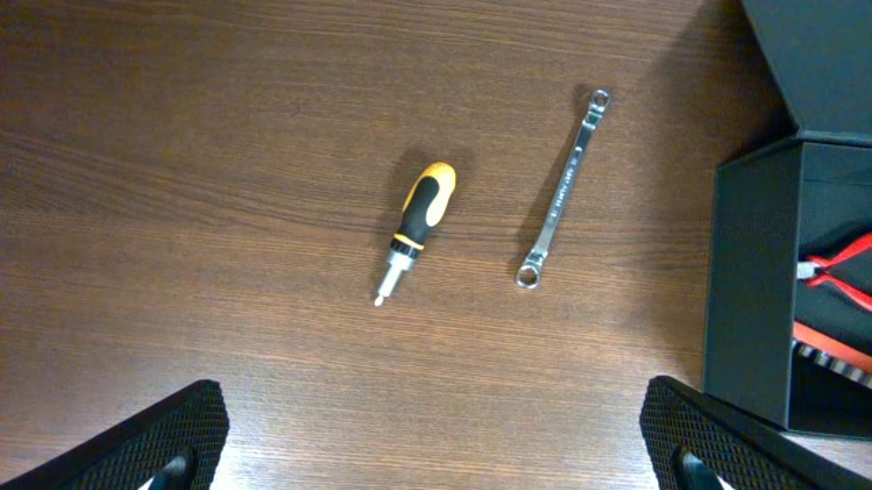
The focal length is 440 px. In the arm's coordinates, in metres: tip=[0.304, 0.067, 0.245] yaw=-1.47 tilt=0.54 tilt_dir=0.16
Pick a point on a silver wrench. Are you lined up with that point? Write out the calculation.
Silver wrench: at (527, 276)
Going straight down, the gripper lands at: (446, 315)
Offset right in the picture ≈ 0.063 m
Offset up in the picture ≈ 0.031 m
Picture right, in the arm's axes = (cos(yaw), sin(yaw)) = (cos(-1.47), sin(-1.47)) = (0.101, -0.995)
Picture up, in the arm's axes = (-sin(yaw), cos(yaw)) = (0.995, 0.101)
Move = offset right · picture right + offset up · picture up = 0.063 · (0.101, -0.995) + 0.031 · (0.995, 0.101) = (0.037, -0.060) m
Goal = tip + move = (0.304, 0.067) + (0.037, -0.060) = (0.341, 0.007) m
Distance to move = √(0.037² + (-0.060)²) = 0.070 m
Lined up (within 0.02 m)? 0.070 ≥ 0.02, so no
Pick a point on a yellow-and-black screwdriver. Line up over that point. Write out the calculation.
Yellow-and-black screwdriver: at (431, 191)
Going straight down, the gripper lands at: (446, 315)
Offset right in the picture ≈ -0.012 m
Offset up in the picture ≈ 0.093 m
Picture right, in the arm's axes = (cos(yaw), sin(yaw)) = (cos(-1.47), sin(-1.47)) = (0.101, -0.995)
Picture up, in the arm's axes = (-sin(yaw), cos(yaw)) = (0.995, 0.101)
Move = offset right · picture right + offset up · picture up = -0.012 · (0.101, -0.995) + 0.093 · (0.995, 0.101) = (0.091, 0.021) m
Goal = tip + move = (0.304, 0.067) + (0.091, 0.021) = (0.395, 0.088) m
Distance to move = √(0.091² + 0.021²) = 0.093 m
Lined up before moving (within 0.02 m)? 0.093 ≥ 0.02, so no
